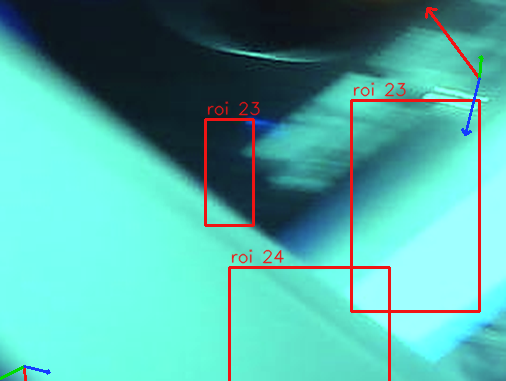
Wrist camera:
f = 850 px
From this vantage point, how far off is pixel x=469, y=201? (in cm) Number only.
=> 35.9
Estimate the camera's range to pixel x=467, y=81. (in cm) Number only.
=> 38.0
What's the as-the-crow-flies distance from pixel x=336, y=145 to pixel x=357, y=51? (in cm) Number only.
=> 4.7
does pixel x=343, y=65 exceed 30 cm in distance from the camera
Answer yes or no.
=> yes
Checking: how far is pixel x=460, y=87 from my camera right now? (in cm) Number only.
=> 38.0
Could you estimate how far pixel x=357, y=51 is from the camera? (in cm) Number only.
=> 39.9
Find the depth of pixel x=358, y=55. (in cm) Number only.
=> 39.8
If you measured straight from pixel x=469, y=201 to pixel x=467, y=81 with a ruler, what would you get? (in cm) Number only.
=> 5.7
